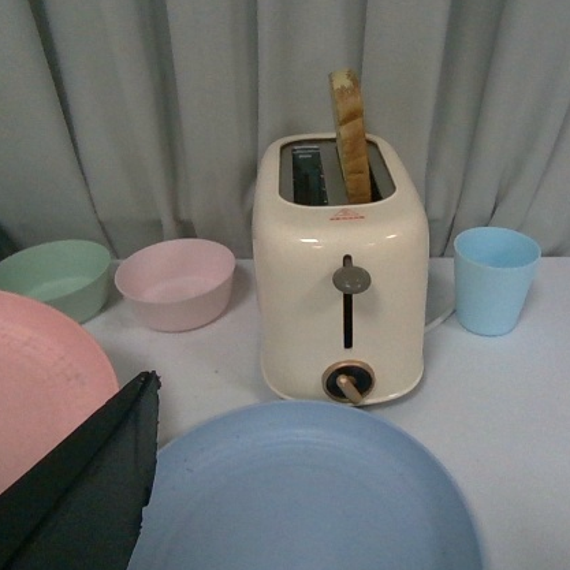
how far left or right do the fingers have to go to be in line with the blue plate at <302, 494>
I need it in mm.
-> left: 17 millimetres
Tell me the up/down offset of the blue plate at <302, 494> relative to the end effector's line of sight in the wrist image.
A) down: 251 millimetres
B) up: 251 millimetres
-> A) down: 251 millimetres
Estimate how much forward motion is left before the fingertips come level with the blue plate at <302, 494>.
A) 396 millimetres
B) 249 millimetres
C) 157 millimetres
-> C) 157 millimetres
